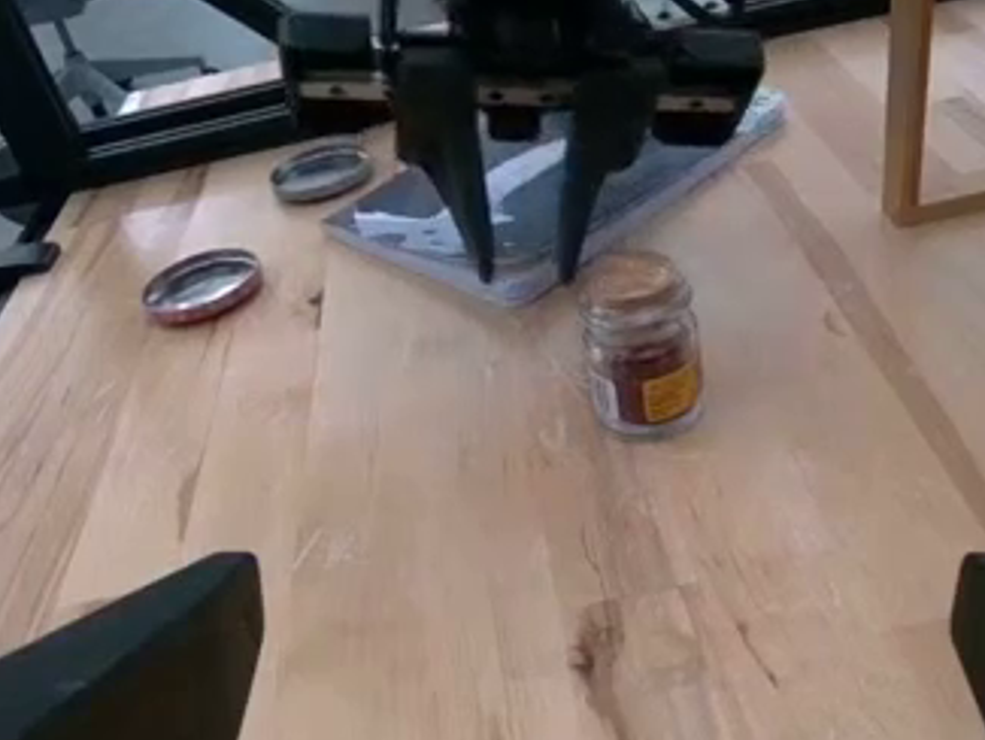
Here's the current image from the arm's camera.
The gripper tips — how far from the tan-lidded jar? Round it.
about 23 cm
